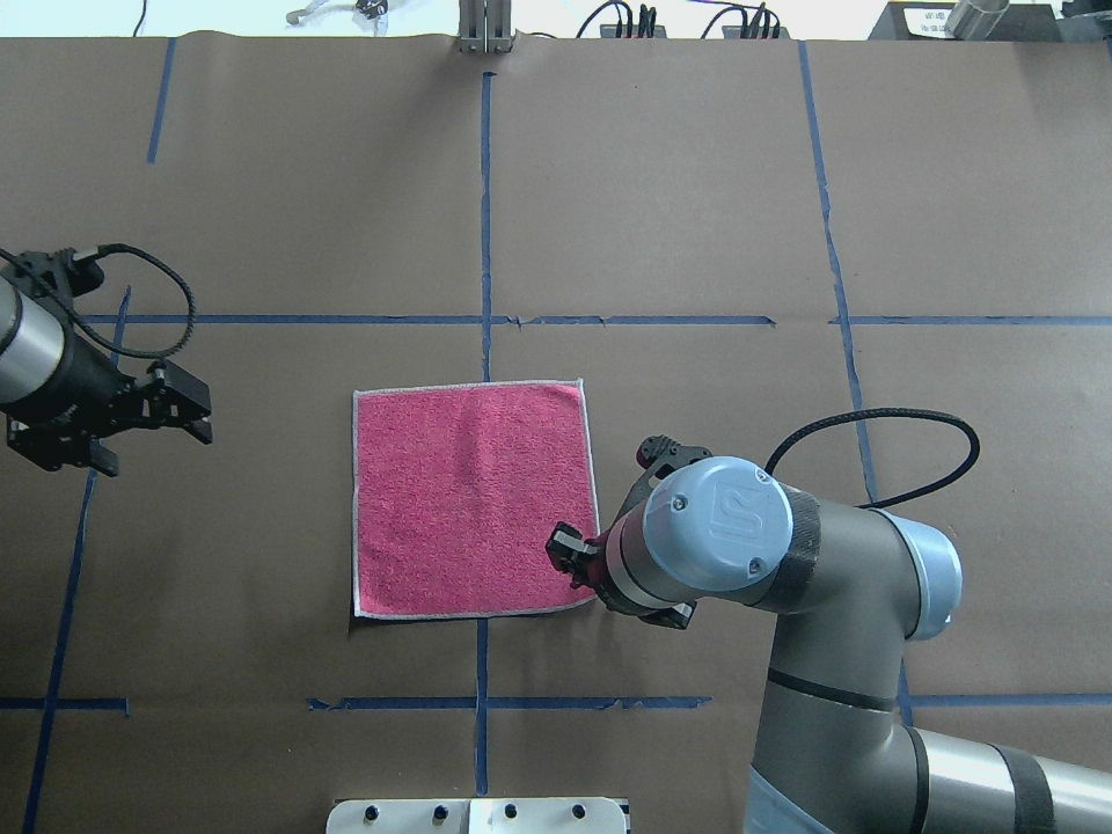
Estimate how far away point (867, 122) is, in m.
0.993
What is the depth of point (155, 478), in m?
0.829
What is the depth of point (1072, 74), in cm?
102.6
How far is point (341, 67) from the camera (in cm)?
102.3
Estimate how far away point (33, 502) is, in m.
0.820
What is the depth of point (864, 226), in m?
0.942
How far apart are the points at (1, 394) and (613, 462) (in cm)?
54.4
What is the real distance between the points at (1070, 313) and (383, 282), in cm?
76.8
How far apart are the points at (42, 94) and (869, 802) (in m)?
1.130
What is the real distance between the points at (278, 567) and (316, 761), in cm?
18.4
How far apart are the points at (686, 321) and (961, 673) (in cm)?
43.9
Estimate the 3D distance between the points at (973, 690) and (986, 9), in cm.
88.1
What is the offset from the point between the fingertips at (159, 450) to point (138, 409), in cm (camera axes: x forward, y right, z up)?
-8.1, 1.8, 3.5
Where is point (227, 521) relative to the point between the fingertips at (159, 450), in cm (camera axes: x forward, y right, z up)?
9.5, 2.8, -7.6
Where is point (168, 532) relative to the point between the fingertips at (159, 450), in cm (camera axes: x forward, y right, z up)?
9.3, -3.0, -8.7
